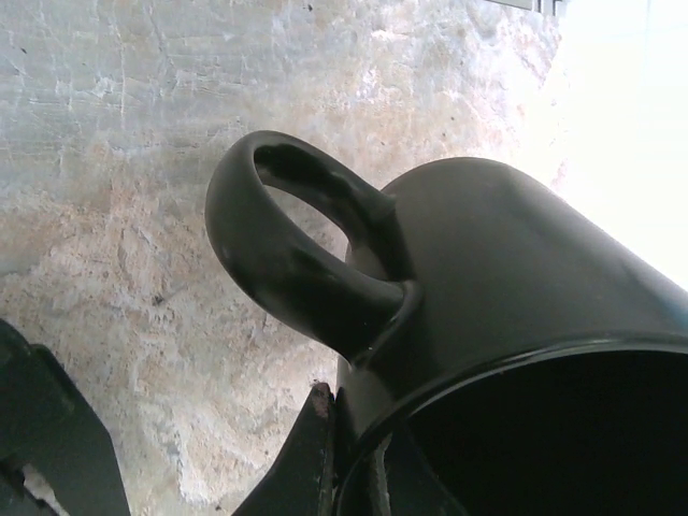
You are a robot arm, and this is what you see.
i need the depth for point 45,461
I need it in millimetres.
Seen from the camera, point 45,461 lies at a depth of 83 millimeters.

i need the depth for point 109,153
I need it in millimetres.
Seen from the camera, point 109,153 lies at a depth of 100 millimeters.

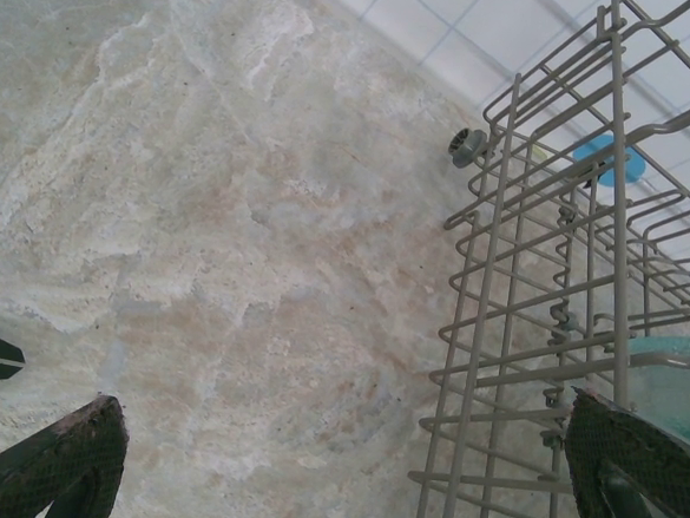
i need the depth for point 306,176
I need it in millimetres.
Seen from the camera, point 306,176 lies at a depth of 334 millimeters.

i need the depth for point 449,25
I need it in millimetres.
Seen from the camera, point 449,25 lies at a depth of 440 millimeters.

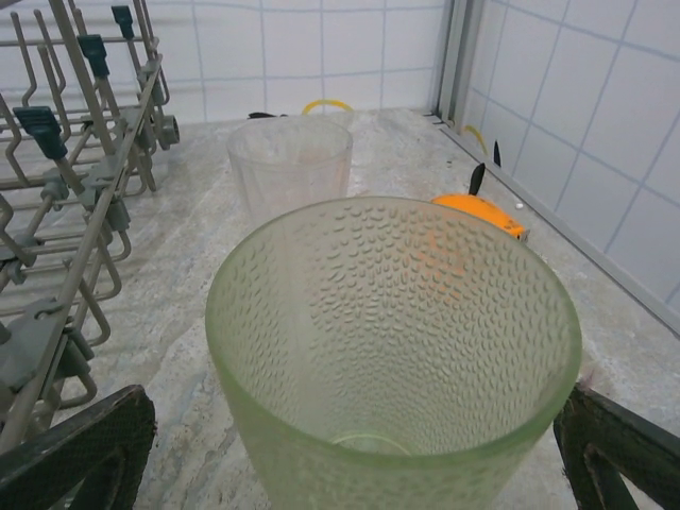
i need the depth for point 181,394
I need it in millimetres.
Seen from the camera, point 181,394 lies at a depth of 198 millimeters.

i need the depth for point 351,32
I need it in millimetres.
Seen from the camera, point 351,32 lies at a depth of 496 millimeters.

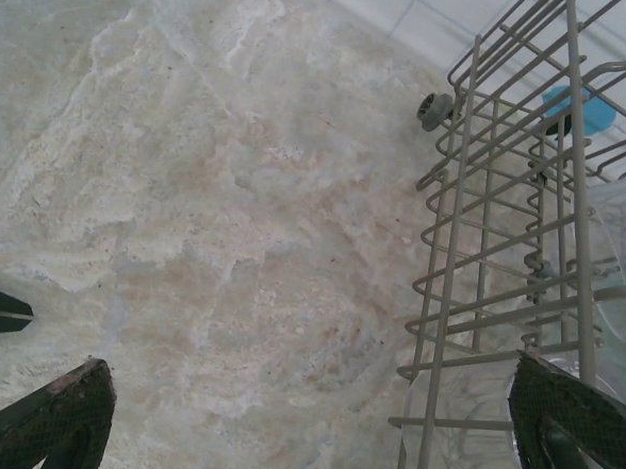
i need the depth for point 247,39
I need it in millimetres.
Seen from the camera, point 247,39 lies at a depth of 355 millimeters.

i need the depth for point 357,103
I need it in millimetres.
Seen from the camera, point 357,103 lies at a depth of 380 millimeters.

